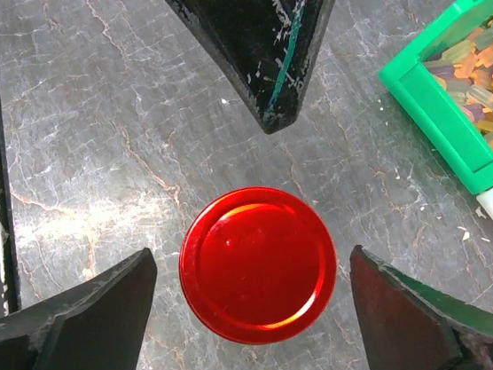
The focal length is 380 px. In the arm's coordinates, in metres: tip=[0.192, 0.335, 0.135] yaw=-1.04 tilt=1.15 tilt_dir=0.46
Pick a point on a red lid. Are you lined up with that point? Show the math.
Red lid: at (256, 253)
Where the gripper would land if lowered straight down: (252, 257)
Offset right in the image ≈ 0.002 m
Offset up in the image ≈ 0.002 m
Image right, in the arm's axes = (cos(yaw), sin(yaw)) = (cos(-1.04), sin(-1.04)) = (0.506, -0.862)
Image up, in the arm's axes = (-sin(yaw), cos(yaw)) = (0.862, 0.506)
Move = offset right × image right + offset up × image up = 0.002 × (0.506, -0.862) + 0.002 × (0.862, 0.506) = (0.003, -0.001) m
New position = tip + move = (0.192, 0.335) + (0.003, -0.001) = (0.195, 0.334) m
Distance to move = √(0.003² + (-0.001)²) = 0.003 m
Lined up (within 0.02 m)? 0.003 < 0.02, so yes
